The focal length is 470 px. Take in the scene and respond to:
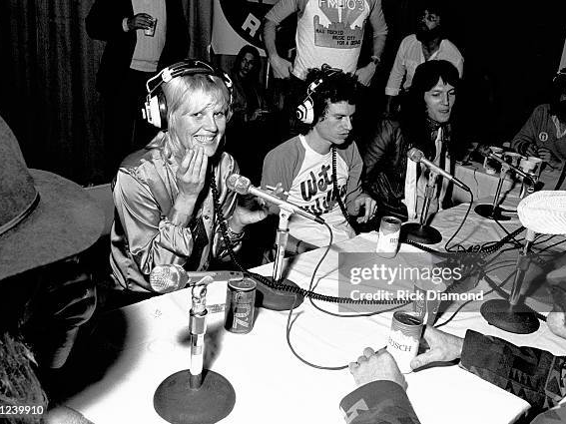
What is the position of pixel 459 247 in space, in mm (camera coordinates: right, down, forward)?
(878, 179, 2341)

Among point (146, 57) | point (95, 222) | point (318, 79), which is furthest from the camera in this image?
point (146, 57)

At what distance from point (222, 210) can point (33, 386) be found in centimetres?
149

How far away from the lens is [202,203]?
2.12m

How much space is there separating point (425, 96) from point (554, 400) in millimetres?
2347

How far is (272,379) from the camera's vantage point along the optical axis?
4.21ft

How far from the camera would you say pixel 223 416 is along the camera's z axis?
44.5 inches

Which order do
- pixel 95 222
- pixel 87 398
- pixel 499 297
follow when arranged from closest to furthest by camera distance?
pixel 95 222 < pixel 87 398 < pixel 499 297

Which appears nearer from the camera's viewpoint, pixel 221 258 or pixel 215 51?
pixel 221 258

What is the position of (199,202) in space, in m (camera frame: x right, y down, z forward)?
(-0.38, -0.04, 2.11)

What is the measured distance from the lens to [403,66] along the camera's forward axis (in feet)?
16.6

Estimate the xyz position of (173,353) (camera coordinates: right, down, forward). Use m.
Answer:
(-0.31, 0.40, 1.34)

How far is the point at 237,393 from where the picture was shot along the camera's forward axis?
4.00 ft

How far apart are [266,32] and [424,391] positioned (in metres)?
3.56

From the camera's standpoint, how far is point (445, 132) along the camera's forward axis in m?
3.33

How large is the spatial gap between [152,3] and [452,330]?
4.10 meters

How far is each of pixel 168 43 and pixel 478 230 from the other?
11.7 ft

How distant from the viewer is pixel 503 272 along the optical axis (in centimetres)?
215

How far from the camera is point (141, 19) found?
4.10m

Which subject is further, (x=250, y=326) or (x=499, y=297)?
(x=499, y=297)

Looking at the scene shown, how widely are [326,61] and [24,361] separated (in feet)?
11.2

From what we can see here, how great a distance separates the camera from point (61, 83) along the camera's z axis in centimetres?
442

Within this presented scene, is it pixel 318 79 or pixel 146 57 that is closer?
pixel 318 79
